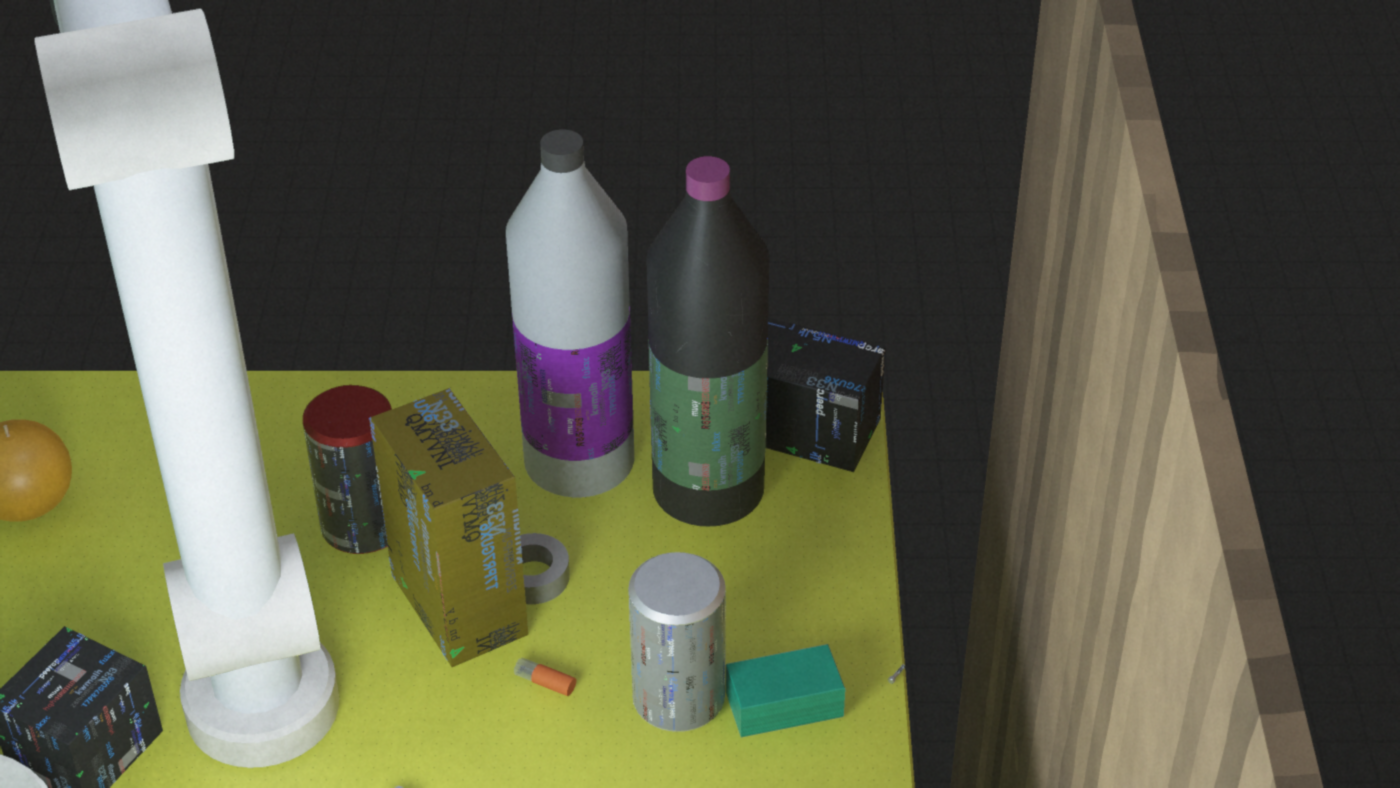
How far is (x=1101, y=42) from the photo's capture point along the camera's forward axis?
139.5cm

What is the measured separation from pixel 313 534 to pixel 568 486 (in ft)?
0.654

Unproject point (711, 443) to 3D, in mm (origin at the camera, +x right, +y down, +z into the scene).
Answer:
(9, 37, 1692)

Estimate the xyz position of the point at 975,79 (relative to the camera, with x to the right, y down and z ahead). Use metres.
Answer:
(0.422, -0.482, 3.486)

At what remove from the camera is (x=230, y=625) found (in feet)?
4.941

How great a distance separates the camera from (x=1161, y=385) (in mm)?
1209

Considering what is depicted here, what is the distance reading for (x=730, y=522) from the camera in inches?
69.06

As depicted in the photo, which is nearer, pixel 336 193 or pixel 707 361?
pixel 707 361

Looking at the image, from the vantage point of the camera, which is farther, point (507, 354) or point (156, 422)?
point (507, 354)

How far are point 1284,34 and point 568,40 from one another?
1.125m

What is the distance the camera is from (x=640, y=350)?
3.033 meters

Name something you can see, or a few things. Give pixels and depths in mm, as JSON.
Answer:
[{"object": "plug", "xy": [545, 676], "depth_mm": 1627}]

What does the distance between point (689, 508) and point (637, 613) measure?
0.713 feet

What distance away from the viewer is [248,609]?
1503 millimetres

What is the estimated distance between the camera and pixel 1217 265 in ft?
10.359

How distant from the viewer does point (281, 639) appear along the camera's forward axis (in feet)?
4.989

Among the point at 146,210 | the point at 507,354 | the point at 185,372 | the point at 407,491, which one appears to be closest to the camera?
the point at 146,210

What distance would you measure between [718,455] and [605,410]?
94 mm
